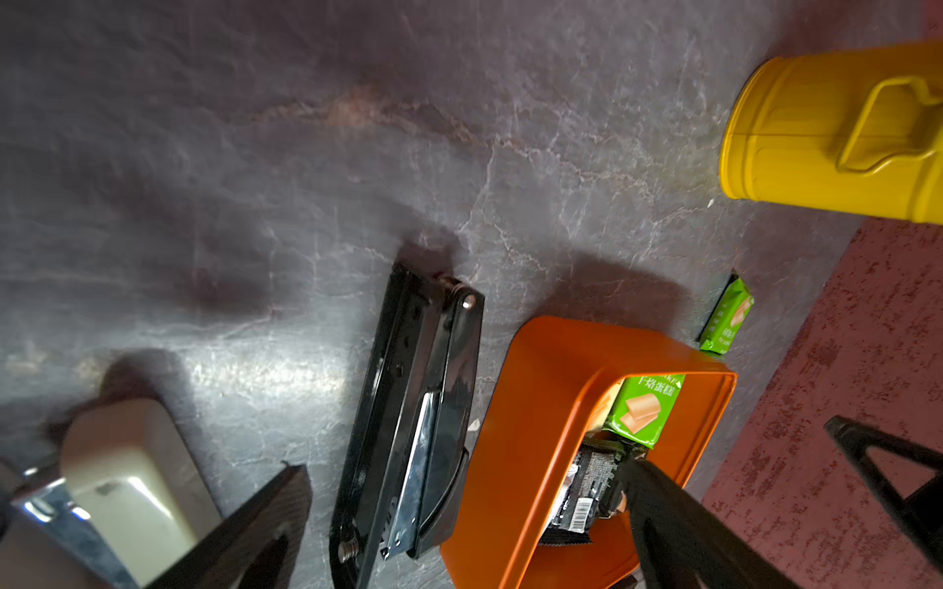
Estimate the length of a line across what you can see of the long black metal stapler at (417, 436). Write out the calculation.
Physical size: about 5.7 cm
Edges: (354, 422), (467, 448)
Size in the image = sqrt((467 - 354)^2 + (448 - 422)^2) = 116 px
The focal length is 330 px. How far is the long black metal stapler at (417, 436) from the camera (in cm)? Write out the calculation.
Distance = focal length * physical size / size in the image = 330 * 5.7 / 116 = 16.2 cm
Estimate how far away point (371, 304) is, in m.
0.143
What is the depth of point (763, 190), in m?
0.236
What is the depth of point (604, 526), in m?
0.305
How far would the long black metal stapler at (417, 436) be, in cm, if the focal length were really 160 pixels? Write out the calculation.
Distance = focal length * physical size / size in the image = 160 * 5.7 / 116 = 7.9 cm
